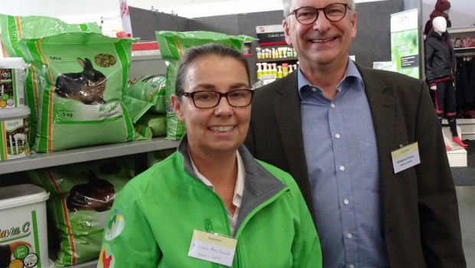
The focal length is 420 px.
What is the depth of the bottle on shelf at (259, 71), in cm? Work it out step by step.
Edges: (259, 62), (259, 78)
Actual size ≈ 28.5 cm
Size in pixels = 78 − 62 = 16 px
Depth = focal length × actual size / size in pixels = 420 × 28.5 / 16 = 748.1 cm
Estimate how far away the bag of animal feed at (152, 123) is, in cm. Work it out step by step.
Edges: (134, 125), (166, 125)
Actual size ≈ 14.8 cm
Size in pixels = 166 − 134 = 32 px
Depth = focal length × actual size / size in pixels = 420 × 14.8 / 32 = 194.2 cm
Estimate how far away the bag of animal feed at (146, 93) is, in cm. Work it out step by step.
Edges: (125, 93), (165, 93)
Actual size ≈ 19.0 cm
Size in pixels = 165 − 125 = 40 px
Depth = focal length × actual size / size in pixels = 420 × 19.0 / 40 = 199.5 cm
